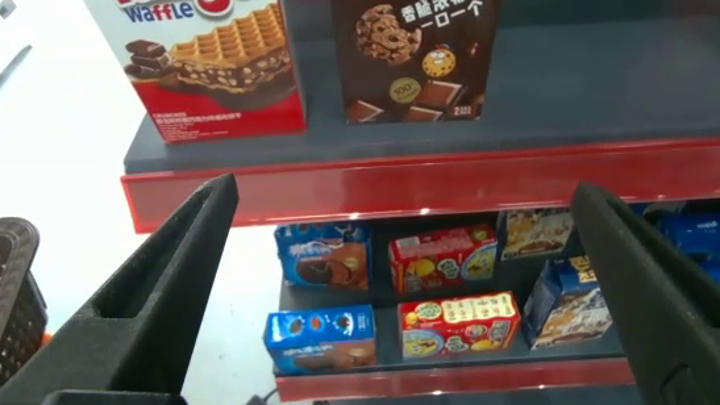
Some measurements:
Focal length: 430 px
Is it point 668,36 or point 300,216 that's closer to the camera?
Point 300,216 is closest.
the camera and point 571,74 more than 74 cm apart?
No.
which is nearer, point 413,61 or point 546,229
Point 413,61 is in front.
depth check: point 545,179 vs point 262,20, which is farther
Point 545,179 is further.
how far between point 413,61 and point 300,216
My estimate is 12.4 cm.
